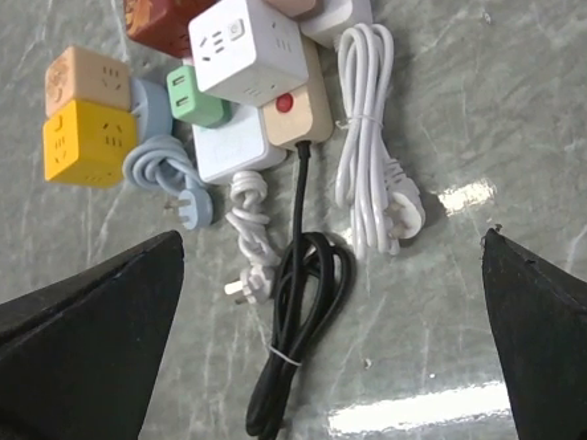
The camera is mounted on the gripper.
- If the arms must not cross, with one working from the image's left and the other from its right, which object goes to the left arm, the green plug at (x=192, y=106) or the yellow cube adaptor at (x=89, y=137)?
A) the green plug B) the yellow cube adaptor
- B)
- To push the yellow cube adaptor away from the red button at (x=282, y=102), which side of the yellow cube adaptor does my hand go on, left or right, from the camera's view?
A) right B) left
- A)
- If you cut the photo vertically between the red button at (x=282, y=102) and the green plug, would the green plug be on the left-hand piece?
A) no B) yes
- B)
